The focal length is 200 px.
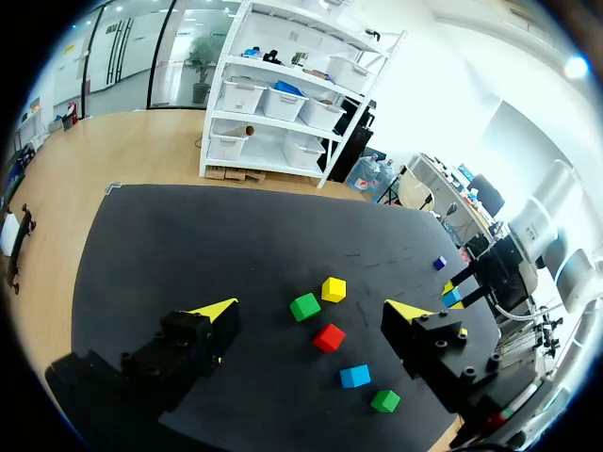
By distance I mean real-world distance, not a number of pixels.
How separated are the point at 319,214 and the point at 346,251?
11.0cm

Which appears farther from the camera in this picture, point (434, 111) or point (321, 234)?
point (434, 111)

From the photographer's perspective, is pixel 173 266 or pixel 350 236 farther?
pixel 350 236

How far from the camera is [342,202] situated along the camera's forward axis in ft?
1.75

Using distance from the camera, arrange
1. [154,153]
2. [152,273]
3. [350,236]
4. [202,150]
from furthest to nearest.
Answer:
[154,153], [202,150], [350,236], [152,273]

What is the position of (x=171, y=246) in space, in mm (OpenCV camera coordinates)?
(-221, 26, 260)

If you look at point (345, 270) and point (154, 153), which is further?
point (154, 153)

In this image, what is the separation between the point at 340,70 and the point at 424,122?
2.02 metres

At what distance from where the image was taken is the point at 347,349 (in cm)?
26.8

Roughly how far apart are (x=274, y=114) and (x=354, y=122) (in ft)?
2.21

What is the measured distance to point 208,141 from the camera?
1235mm

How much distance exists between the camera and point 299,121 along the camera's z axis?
1.38m

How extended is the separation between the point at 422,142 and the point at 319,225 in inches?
121.06

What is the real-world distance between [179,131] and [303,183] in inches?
62.25

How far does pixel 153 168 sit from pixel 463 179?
4.05 meters

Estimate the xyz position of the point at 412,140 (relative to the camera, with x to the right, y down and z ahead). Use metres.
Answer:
(1.546, -1.361, 2.512)

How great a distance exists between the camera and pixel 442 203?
2746 mm

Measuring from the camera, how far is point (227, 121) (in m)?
1.29

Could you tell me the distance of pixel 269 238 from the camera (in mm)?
356

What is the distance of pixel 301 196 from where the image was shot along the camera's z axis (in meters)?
0.48

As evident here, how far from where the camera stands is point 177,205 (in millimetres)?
311

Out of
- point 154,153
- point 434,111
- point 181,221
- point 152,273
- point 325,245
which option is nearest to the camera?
point 152,273

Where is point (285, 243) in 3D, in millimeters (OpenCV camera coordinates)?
(-45, 24, 365)
